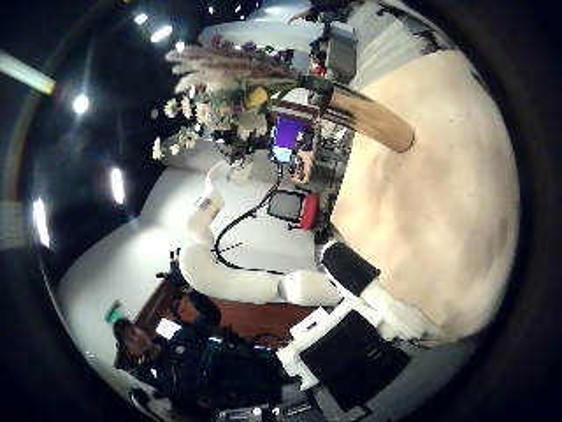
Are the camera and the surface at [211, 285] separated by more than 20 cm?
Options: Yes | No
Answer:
Yes
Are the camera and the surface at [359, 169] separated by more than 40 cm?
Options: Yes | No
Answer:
Yes
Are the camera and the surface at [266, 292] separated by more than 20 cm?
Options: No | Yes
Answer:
Yes
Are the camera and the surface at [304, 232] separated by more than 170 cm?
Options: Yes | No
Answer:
Yes
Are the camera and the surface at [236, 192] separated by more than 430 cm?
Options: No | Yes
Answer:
No
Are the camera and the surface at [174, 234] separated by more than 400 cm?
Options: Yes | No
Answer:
No
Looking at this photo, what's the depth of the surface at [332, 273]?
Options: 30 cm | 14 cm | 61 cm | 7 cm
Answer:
14 cm
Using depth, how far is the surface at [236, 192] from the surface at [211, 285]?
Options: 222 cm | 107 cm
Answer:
222 cm
